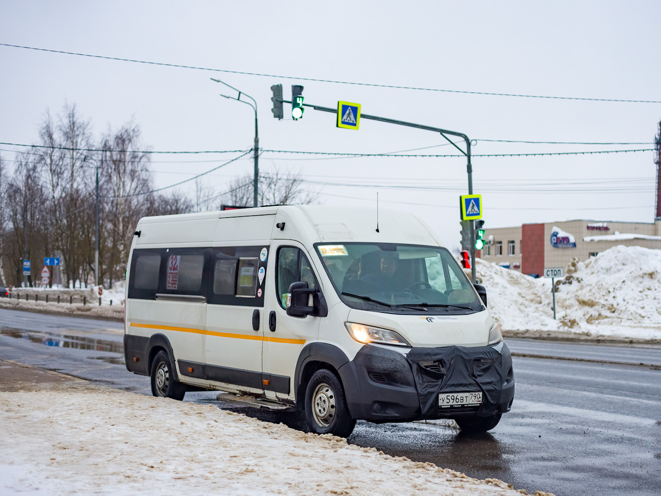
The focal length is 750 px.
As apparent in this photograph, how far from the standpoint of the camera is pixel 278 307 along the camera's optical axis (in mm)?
8425

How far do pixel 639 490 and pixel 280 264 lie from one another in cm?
444

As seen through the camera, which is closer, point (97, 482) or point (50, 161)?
point (97, 482)

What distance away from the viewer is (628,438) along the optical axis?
778 centimetres

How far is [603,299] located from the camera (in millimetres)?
31505

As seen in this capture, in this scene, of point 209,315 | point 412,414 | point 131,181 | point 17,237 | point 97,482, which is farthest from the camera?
point 17,237

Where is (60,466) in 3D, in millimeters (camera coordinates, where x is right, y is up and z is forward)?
(-1944, -1570, 5404)

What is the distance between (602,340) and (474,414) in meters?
18.8

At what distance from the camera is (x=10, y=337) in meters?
22.6

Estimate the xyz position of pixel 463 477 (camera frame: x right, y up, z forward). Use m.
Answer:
(0.99, -1.71, 5.59)

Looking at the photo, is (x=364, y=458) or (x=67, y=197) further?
(x=67, y=197)

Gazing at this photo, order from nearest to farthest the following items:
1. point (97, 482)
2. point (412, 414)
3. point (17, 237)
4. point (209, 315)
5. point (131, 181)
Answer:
point (97, 482) → point (412, 414) → point (209, 315) → point (131, 181) → point (17, 237)

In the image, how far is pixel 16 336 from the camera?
76.5 ft

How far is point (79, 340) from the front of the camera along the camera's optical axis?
21.9m

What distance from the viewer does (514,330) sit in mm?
28418

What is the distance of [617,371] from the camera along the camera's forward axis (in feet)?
46.8

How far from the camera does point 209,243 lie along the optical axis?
9938 millimetres

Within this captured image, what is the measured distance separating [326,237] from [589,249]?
73.1 m

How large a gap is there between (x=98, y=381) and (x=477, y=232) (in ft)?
50.6

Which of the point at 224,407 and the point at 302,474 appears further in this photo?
the point at 224,407

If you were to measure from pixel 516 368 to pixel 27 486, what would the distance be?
456 inches

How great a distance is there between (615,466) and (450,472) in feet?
5.86

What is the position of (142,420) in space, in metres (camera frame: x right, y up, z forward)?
(-1.89, -1.74, 7.56)
